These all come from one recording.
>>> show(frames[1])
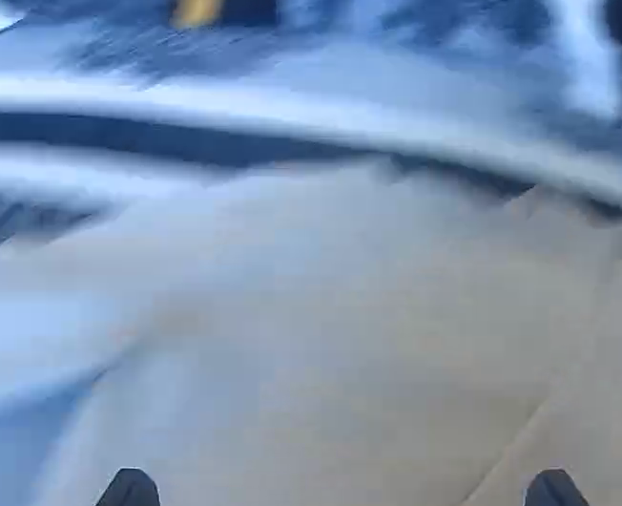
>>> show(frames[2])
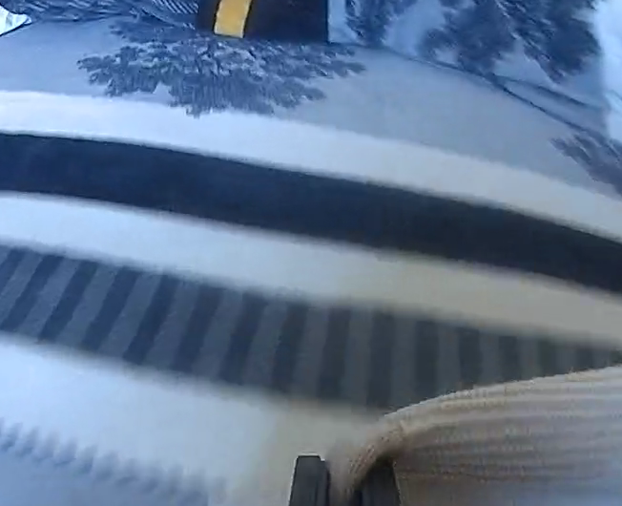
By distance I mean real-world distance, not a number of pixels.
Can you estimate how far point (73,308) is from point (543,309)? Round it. 37 cm.
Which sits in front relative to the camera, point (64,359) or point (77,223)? Point (64,359).
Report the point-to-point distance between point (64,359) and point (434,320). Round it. 27 cm.
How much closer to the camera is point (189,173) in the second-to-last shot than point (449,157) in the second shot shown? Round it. 10 cm.
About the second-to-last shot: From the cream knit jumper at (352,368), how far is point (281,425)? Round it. 6 cm.
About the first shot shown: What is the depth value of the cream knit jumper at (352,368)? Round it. 35 cm.
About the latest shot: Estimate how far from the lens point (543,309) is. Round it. 46 cm.
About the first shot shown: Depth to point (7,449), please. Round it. 28 cm.
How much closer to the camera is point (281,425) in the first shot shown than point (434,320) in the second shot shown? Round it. 12 cm.
